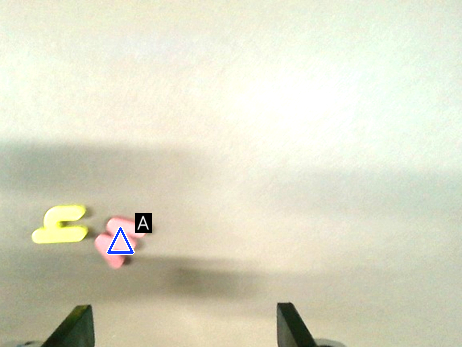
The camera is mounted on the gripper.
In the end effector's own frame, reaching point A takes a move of 5 cm left, 2 cm up and 5 cm forward.
